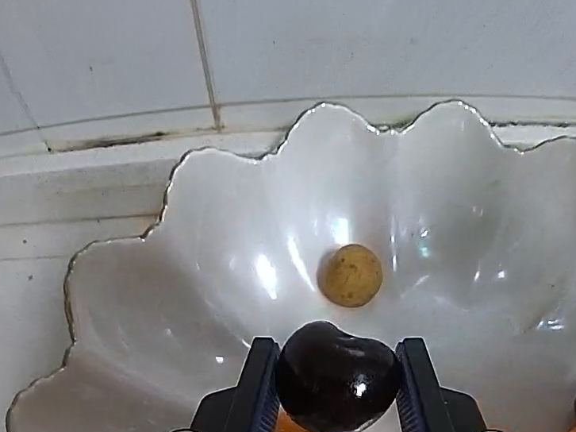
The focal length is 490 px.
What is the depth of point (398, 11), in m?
0.202
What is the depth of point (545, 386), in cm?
20.1
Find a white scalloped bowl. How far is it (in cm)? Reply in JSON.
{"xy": [508, 252], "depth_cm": 23.0}
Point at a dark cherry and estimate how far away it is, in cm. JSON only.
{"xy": [336, 381], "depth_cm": 10.1}
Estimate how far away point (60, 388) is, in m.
0.142
